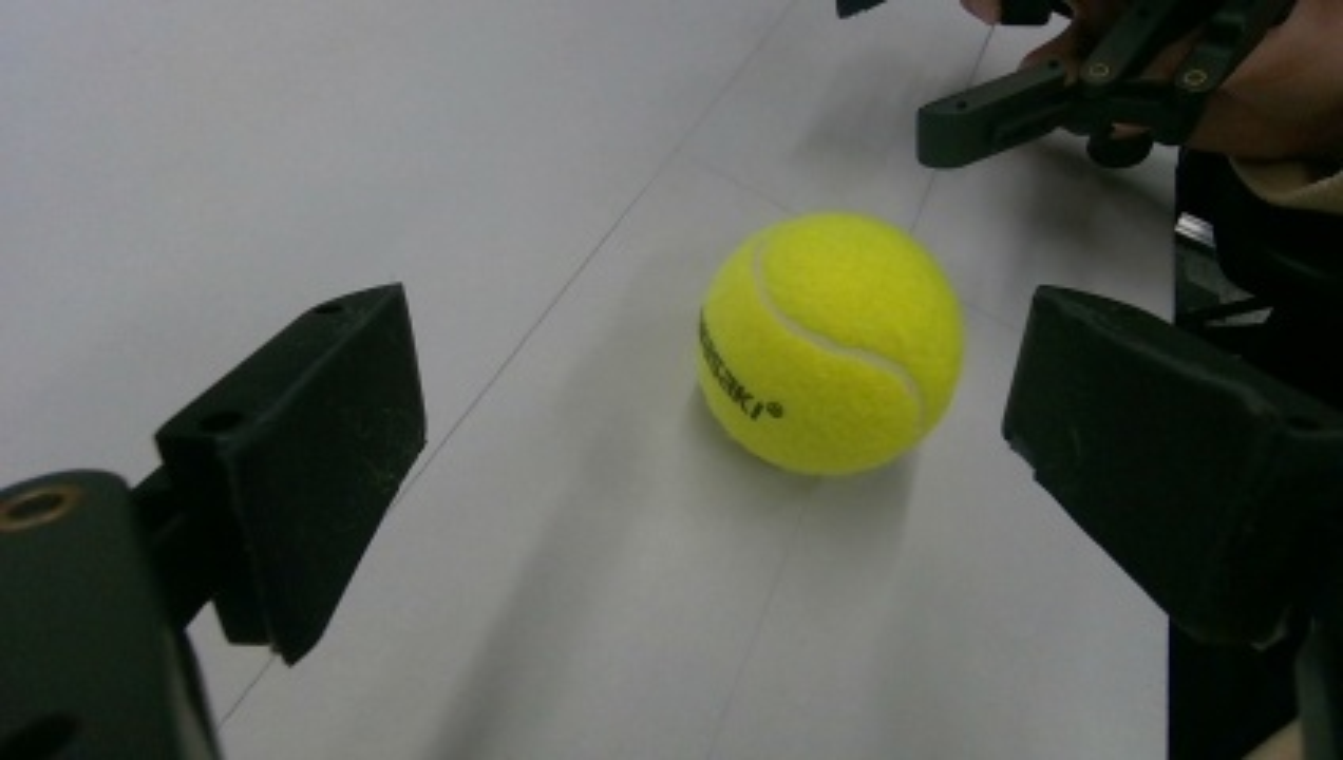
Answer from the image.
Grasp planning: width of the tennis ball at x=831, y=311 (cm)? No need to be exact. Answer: 6 centimeters
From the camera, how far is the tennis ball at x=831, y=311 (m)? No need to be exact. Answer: 0.15 meters
